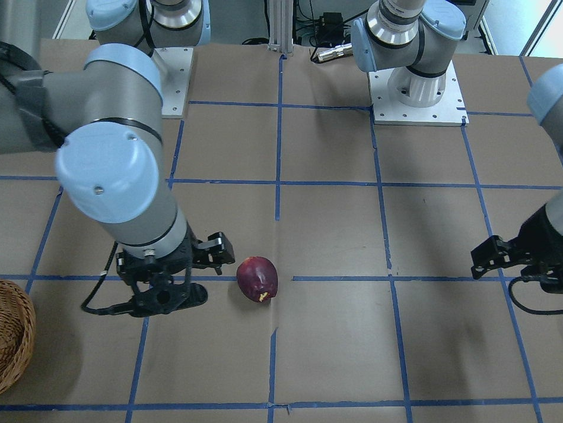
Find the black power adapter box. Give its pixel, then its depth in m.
(330, 27), 2.242 m
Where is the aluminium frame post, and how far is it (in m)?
(280, 33), 1.145 m
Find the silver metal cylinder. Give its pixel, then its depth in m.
(337, 51), 1.173 m
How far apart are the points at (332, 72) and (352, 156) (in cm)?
28.5
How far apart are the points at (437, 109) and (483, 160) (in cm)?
18.4
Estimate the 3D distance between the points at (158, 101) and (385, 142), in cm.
71.1
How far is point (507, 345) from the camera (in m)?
0.804
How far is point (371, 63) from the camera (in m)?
0.931
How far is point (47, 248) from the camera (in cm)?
86.4
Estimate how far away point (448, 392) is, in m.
0.760
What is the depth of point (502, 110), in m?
1.122
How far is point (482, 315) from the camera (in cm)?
83.4
